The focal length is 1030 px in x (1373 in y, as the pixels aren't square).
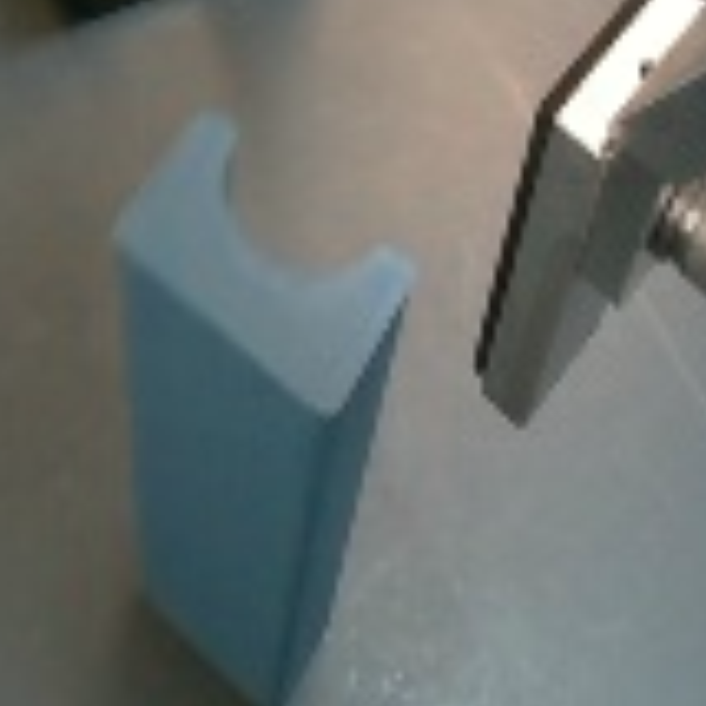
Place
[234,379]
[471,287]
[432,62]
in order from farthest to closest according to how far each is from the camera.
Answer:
[432,62]
[471,287]
[234,379]

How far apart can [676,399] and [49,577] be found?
0.156 metres

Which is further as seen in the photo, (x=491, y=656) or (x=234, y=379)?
(x=491, y=656)

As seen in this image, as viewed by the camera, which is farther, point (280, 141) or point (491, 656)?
point (280, 141)

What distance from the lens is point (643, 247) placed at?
0.392ft

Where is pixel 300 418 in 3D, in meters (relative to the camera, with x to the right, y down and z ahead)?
(-0.007, 0.007, 0.141)

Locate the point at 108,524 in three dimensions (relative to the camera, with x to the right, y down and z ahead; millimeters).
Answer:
(-56, 29, 233)

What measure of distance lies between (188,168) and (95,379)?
10.7 cm

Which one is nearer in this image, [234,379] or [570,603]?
[234,379]

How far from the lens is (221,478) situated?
0.165 m

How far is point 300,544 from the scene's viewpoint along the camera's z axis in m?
0.163

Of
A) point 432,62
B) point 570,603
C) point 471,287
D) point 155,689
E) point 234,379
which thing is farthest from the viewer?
point 432,62

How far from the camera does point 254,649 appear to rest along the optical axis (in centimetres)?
20.1

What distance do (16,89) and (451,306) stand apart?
0.421ft

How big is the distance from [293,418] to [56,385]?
12.1cm

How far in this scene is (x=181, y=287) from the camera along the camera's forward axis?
14.2 centimetres

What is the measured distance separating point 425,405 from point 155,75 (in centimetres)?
10.5

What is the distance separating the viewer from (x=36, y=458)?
0.775ft

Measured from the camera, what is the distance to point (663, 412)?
26.5 cm

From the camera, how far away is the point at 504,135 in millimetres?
295

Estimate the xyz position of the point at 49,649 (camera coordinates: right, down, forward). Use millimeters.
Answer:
(-66, 48, 219)

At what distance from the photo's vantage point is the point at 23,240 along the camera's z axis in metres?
0.259
